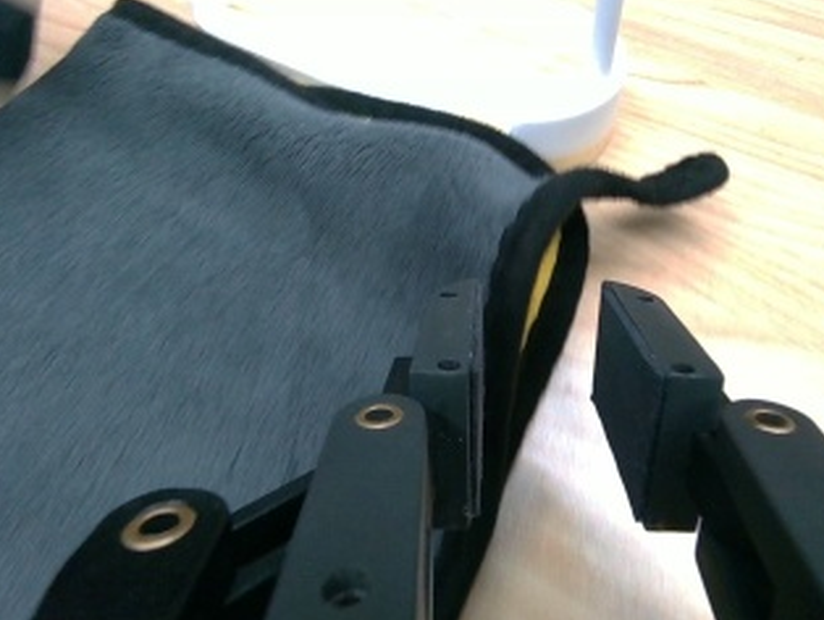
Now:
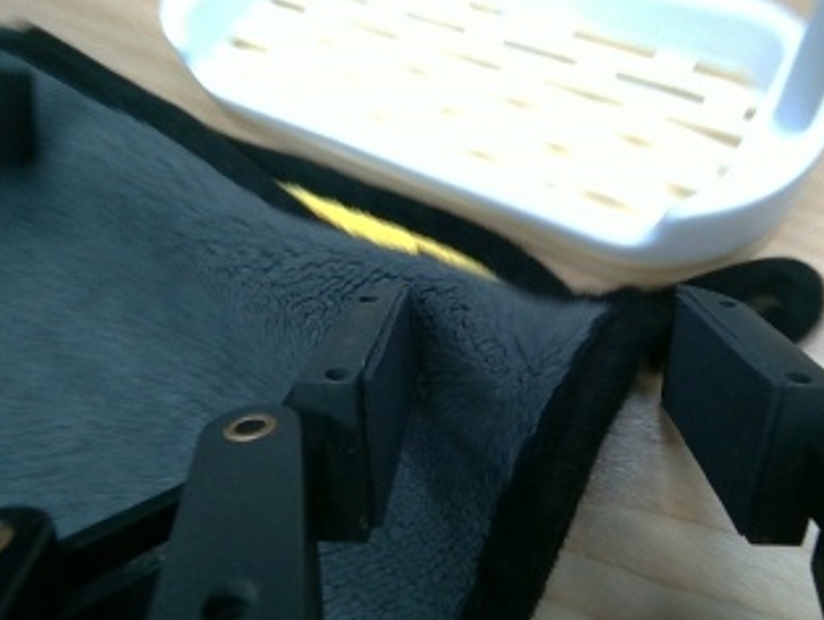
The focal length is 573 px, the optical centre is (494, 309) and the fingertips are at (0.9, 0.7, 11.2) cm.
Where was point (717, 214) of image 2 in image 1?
[562, 122]
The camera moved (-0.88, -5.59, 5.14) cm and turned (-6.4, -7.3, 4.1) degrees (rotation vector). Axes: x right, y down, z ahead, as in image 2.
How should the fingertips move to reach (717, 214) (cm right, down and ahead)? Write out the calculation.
Same point in image 1: (562, 122)
Lens distortion: small
Without the rotation = (562, 122) rotated by (6.4, 7.3, -4.1) degrees = (625, 35)
Disparity in y = 35 − 214 = -179 px
Pixels from centre = 35 − 309 = -274 px
Depth = (focal length × move down − pixels from centre × move ahead) / disparity = (573 × (-5.59) − (-274) × 5.14) / (-179) = (-3203.07 − (-1408.36)) / (-179) = -1794.71 / (-179) = 10.0 cm
Right of the camera = (x − centre x) × depth / focal length = (717 − 494) × 10.0 / 573 = 3.9 cm
Down from the camera = (y − centre y) × depth / focal length = (214 − 309) × 10.0 / 573 = -1.7 cm
From the fingertips = (right, down, depth) − fingertips = (3.9, -1.7, 10.0) − (0.9, 0.7, 11.2) = (3.0, -2.4, -1.2) cm
If I closed now, would that point be between the fingertips? no
